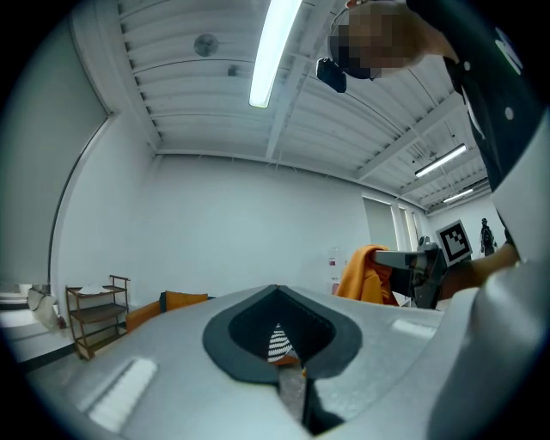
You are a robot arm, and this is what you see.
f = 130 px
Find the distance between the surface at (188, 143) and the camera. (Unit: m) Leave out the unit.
1.592
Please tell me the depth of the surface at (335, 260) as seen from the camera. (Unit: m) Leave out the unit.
1.590
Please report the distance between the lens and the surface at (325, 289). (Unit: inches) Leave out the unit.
67.3
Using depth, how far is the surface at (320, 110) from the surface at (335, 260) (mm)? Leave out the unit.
1919
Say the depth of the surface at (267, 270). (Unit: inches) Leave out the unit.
62.9
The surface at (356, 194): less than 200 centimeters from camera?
nope
